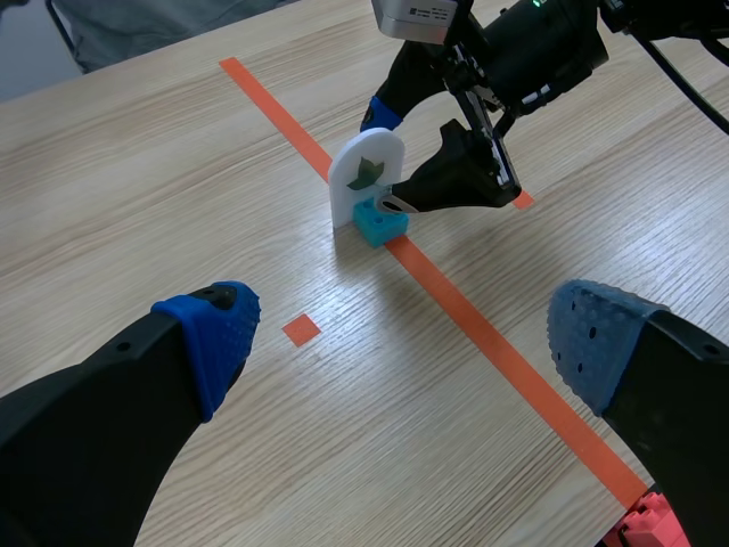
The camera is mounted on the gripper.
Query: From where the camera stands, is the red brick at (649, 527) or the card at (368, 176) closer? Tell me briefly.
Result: The red brick is in front.
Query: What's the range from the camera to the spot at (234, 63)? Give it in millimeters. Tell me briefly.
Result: It's about 486 millimeters away.
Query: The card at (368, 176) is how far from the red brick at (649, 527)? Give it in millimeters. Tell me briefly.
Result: Around 274 millimeters.
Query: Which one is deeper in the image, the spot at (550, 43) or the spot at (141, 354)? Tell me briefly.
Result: I think the spot at (550, 43).
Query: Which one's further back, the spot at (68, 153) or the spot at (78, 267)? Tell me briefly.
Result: The more distant is the spot at (68, 153).
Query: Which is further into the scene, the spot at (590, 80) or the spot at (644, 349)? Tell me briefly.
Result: The farther one is the spot at (590, 80).
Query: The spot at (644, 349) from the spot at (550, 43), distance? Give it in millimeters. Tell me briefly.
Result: Roughly 206 millimeters.
